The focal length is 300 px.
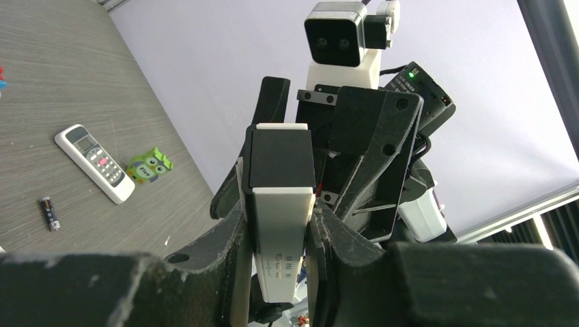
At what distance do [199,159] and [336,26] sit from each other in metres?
0.69

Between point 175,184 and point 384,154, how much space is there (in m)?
0.57

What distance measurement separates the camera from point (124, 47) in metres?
0.74

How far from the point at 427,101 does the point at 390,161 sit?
0.11 meters

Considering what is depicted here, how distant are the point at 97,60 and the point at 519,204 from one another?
1.12 m

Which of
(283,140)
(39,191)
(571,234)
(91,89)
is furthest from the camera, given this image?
(571,234)

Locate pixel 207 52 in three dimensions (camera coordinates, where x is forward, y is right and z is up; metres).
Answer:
(0.788, -0.219, 0.300)

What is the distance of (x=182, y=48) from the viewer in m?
0.79

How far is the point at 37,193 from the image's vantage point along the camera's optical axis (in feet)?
1.17

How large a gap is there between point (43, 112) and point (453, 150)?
2.947 feet

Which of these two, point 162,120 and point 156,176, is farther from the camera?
point 162,120

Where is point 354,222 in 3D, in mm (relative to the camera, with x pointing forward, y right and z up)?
(195, 43, -39)

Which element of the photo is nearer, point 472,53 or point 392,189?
point 392,189

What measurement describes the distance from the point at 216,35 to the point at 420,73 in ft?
2.15

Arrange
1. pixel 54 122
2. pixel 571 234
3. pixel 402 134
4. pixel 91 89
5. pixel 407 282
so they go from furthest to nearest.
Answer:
pixel 571 234 → pixel 91 89 → pixel 54 122 → pixel 402 134 → pixel 407 282

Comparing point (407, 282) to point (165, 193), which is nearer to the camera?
point (407, 282)

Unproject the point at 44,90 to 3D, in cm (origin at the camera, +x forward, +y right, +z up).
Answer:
(44.1, -37.0, 11.2)

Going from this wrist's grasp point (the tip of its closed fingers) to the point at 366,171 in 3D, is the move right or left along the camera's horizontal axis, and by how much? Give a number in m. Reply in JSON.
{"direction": "right", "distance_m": 0.051}

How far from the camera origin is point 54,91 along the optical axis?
1.504 ft

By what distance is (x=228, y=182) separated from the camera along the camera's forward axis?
0.656 ft

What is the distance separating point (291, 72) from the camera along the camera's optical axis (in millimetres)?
788

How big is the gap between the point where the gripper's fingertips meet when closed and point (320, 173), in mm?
93

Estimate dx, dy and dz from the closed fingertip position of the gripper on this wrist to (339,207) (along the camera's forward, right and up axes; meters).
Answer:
(0.020, 0.032, -0.006)

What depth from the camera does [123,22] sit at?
0.78 m

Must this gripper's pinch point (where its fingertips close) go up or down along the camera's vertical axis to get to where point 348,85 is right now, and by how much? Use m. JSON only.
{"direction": "up", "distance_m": 0.082}

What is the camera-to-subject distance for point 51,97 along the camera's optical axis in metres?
0.45

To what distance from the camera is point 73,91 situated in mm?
496
